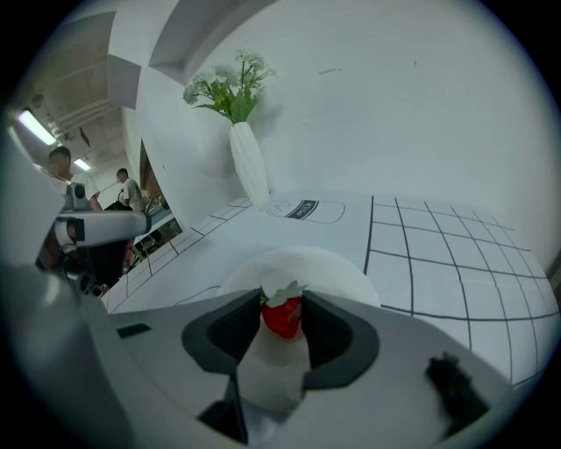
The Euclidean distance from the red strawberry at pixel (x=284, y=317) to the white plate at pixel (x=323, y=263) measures 7 centimeters.
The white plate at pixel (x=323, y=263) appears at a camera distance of 14 centimeters.
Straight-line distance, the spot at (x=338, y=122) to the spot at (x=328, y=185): 15 centimeters.
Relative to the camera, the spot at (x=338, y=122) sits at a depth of 23 centimeters.
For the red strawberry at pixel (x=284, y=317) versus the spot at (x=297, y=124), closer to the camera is the red strawberry at pixel (x=284, y=317).
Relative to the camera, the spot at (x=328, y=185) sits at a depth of 33 centimeters.
